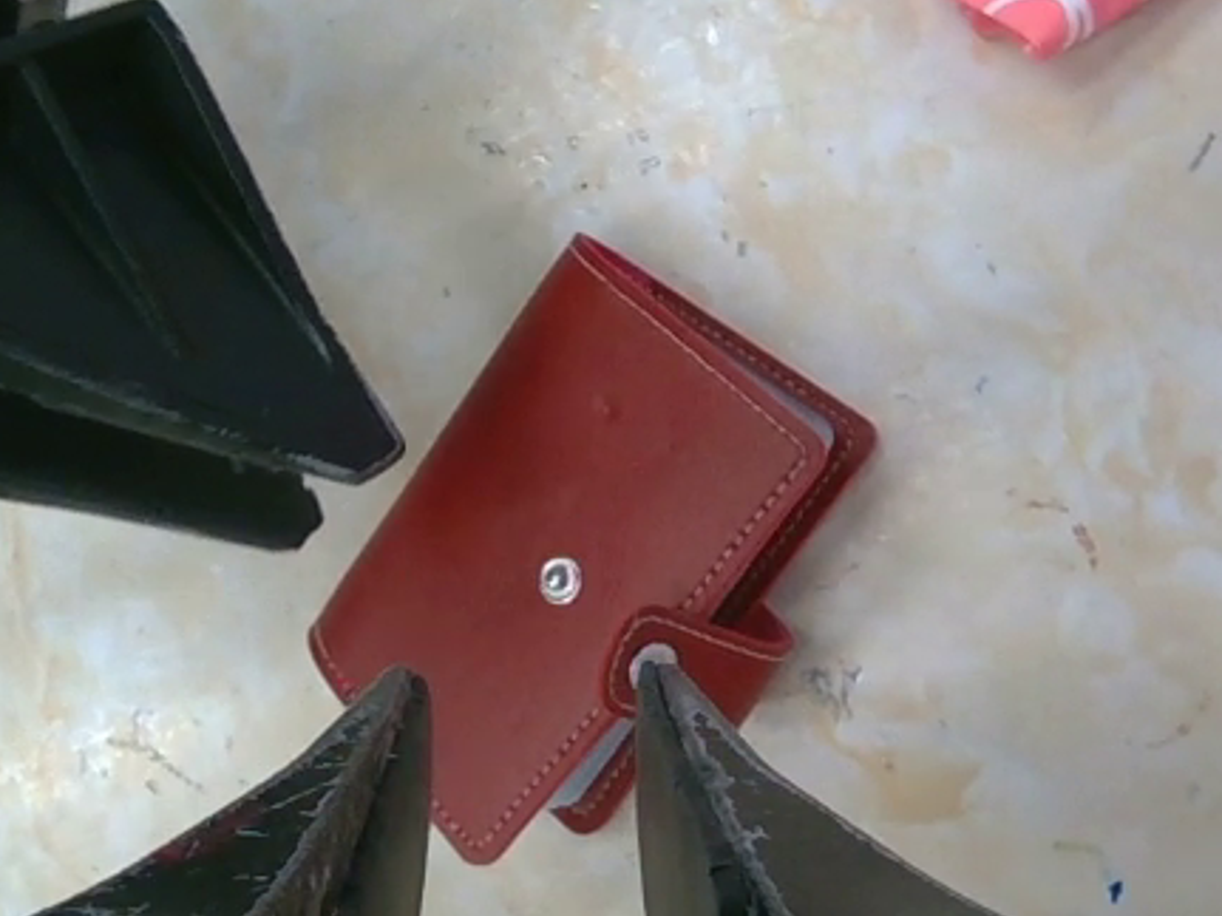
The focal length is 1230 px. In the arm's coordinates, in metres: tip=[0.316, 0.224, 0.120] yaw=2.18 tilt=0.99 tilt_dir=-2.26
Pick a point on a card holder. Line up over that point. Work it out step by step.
Card holder: pixel (642, 460)
Spot straight below the gripper: (745, 662)
Offset right in the picture ≈ -0.013 m
Offset up in the picture ≈ 0.038 m
Picture right, in the arm's axes = (cos(yaw), sin(yaw)) = (cos(2.18), sin(2.18)) = (-0.572, 0.820)
Picture up, in the arm's axes = (-sin(yaw), cos(yaw)) = (-0.820, -0.572)
Move = offset right · picture right + offset up · picture up = -0.013 · (-0.572, 0.820) + 0.038 · (-0.820, -0.572) = (-0.024, -0.032) m
New position = tip + move = (0.316, 0.224) + (-0.024, -0.032) = (0.292, 0.192) m
Distance to move = √((-0.024)² + (-0.032)²) = 0.040 m
Lined up to begin with (within 0.02 m)? 0.040 ≥ 0.02, so no
